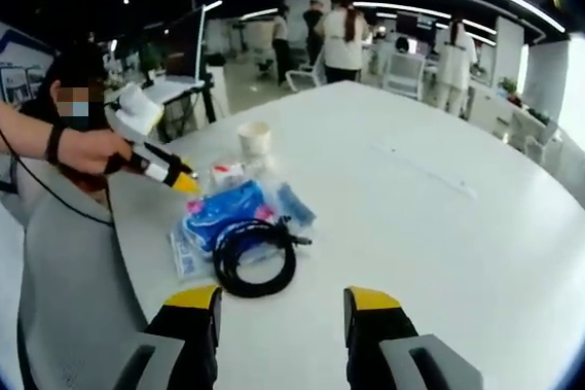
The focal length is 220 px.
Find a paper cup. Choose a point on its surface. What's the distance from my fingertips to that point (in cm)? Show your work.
Where the fingertips would meet: pixel (294, 273), depth ≈ 12.8 cm
Paper cup: pixel (252, 144), depth ≈ 40.7 cm
Ahead = object depth − fingertip depth = 40.7 − 12.8 = 27.9 cm
Right of the fingertips ≈ -5.7 cm
Down from the fingertips ≈ -13.2 cm
Straight-line distance = √(ahead² + right² + down²) = √(27.9² + (-5.7)² + (-13.2)²) = 31.4 cm
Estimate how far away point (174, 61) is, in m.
0.62
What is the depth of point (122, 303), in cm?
23.1
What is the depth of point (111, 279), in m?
0.25
